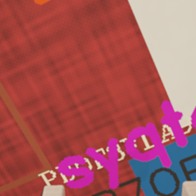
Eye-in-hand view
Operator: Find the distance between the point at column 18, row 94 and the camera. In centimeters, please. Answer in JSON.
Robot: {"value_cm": 13.0}
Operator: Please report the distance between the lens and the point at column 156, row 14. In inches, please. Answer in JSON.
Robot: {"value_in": 4.7}
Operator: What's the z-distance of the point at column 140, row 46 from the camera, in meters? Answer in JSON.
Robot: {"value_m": 0.124}
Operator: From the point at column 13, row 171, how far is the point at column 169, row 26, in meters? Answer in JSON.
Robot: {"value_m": 0.093}
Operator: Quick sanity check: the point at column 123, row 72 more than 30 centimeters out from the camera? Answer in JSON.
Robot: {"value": false}
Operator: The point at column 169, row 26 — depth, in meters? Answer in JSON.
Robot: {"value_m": 0.121}
